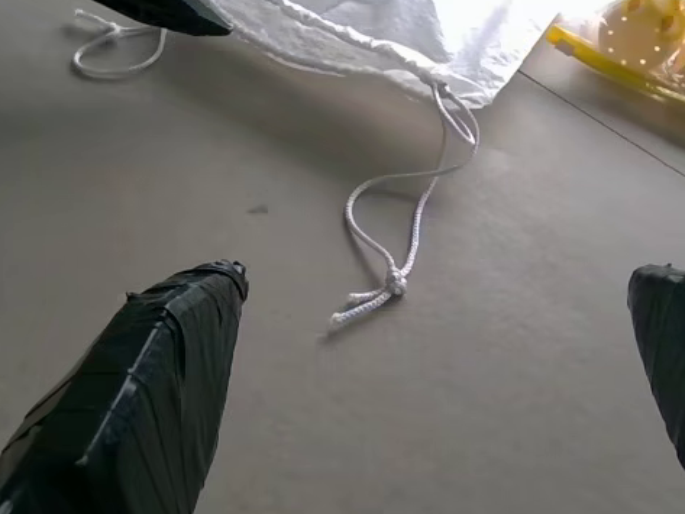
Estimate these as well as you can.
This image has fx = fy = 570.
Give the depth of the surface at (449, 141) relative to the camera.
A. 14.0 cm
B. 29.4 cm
B
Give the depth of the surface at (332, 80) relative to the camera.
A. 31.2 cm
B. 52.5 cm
A
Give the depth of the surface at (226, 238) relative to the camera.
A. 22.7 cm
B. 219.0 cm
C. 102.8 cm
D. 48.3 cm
A
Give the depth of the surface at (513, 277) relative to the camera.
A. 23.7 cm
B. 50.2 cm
A
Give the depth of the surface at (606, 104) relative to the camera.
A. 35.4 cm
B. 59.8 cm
A
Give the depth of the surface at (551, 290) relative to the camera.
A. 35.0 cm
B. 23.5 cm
B
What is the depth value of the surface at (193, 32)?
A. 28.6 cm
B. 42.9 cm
A
